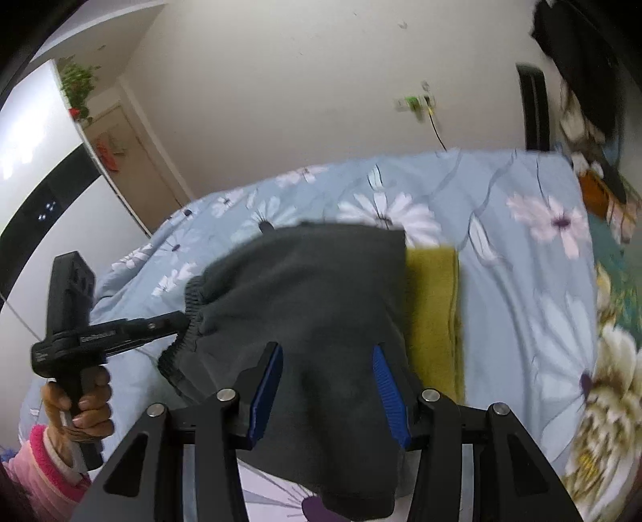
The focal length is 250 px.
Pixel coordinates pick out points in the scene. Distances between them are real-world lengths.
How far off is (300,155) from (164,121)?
1688 mm

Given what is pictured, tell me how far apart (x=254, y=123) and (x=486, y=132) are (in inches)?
63.49

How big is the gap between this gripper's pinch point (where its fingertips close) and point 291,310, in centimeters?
4.7

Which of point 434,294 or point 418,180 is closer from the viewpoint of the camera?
point 434,294

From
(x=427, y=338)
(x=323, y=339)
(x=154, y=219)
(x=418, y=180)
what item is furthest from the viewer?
(x=154, y=219)

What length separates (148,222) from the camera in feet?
7.832

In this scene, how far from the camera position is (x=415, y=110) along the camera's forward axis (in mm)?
1099

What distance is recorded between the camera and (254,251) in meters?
0.205

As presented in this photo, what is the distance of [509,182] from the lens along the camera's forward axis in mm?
303

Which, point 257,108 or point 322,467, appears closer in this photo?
point 322,467

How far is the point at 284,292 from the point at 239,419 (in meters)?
0.115

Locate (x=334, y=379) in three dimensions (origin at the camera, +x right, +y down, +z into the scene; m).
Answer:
(0.006, 0.057, 0.137)

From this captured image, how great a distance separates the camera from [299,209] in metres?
0.505

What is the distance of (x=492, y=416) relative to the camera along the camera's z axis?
5.9cm

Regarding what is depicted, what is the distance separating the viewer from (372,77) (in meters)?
1.039

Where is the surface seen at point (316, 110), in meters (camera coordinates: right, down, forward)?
(-0.050, -1.119, 1.347)

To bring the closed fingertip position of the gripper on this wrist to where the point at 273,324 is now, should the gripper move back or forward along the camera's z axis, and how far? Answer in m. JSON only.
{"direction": "forward", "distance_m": 0.036}

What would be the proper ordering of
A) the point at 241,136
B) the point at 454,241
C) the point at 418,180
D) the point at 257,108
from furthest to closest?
the point at 241,136, the point at 257,108, the point at 418,180, the point at 454,241

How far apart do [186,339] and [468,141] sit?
156.6 cm

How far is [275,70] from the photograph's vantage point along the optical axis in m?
1.169

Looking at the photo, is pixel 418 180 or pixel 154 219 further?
pixel 154 219

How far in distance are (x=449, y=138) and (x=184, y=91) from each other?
218.3cm

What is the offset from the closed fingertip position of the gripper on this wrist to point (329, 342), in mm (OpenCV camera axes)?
(2, 1, 20)

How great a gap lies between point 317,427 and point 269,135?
6.461 ft

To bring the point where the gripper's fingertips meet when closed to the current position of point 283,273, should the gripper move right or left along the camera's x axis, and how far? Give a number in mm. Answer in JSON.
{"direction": "left", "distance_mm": 31}

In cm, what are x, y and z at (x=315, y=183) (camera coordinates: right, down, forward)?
(-2.0, -22.9, 54.9)

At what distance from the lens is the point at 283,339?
153 millimetres
